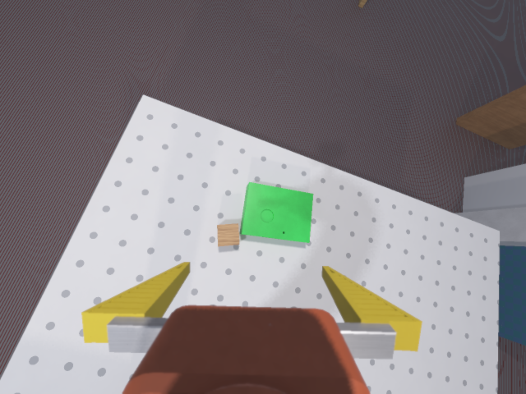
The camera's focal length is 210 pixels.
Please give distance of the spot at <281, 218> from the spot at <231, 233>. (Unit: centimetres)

10.9 cm

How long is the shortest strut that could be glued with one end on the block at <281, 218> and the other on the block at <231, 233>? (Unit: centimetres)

0.5 cm

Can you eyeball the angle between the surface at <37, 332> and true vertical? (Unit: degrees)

90°

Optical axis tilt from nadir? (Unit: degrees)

16°

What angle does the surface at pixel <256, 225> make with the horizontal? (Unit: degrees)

0°

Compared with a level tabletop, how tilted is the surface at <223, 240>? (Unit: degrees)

0°

